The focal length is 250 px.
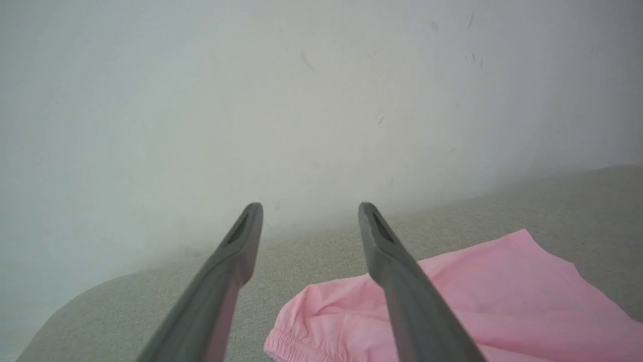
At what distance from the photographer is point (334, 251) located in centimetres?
34.2

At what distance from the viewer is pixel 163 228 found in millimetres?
463

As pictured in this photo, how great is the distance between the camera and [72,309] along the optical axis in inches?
12.47

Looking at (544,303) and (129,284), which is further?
(129,284)

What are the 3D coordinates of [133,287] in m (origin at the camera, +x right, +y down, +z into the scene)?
(-0.251, 0.153, 0.330)

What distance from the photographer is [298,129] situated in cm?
41.4

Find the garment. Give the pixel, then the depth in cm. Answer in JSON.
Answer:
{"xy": [502, 302], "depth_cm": 23.7}

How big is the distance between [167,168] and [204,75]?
0.168m

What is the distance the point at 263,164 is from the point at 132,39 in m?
0.248

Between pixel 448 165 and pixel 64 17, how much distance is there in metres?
0.642

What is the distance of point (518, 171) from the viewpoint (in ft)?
1.745

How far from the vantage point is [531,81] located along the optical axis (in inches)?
17.09

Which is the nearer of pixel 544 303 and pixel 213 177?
pixel 544 303

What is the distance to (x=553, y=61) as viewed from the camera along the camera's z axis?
0.422m

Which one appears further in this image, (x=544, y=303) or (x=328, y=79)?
(x=328, y=79)

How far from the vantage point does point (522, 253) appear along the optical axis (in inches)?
11.20

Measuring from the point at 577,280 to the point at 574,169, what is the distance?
1.568ft

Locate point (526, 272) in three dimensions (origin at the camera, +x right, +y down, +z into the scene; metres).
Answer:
(0.225, 0.106, 0.263)
